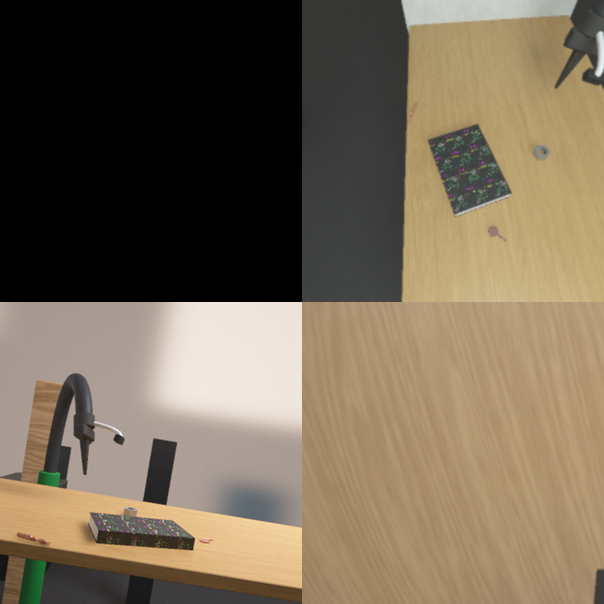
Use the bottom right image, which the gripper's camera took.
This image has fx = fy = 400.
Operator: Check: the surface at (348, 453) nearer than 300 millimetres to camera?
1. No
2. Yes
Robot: 2. Yes
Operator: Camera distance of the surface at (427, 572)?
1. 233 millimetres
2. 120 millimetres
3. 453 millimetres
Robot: 1. 233 millimetres
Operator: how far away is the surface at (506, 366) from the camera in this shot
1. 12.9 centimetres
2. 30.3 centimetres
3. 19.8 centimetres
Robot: 3. 19.8 centimetres
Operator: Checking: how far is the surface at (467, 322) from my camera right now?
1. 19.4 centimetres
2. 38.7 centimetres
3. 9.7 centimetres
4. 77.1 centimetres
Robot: 1. 19.4 centimetres
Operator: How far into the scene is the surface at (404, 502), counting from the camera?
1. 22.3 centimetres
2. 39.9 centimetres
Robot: 1. 22.3 centimetres
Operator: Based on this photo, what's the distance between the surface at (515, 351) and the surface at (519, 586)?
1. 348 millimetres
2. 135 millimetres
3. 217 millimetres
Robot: 2. 135 millimetres
